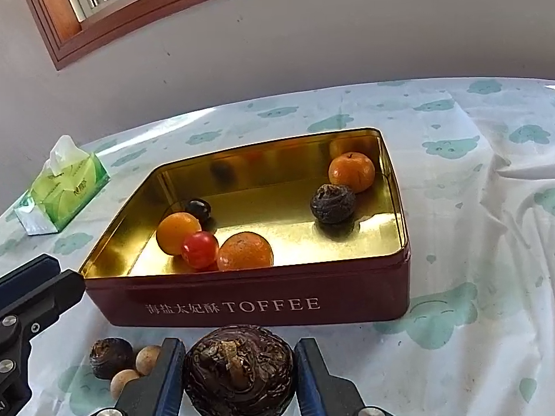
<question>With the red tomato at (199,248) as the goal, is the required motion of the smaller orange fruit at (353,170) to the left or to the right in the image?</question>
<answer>left</answer>
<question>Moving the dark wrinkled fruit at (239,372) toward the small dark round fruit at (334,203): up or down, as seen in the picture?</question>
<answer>up</answer>
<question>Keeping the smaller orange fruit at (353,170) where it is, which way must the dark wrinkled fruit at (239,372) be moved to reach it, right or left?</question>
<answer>right</answer>
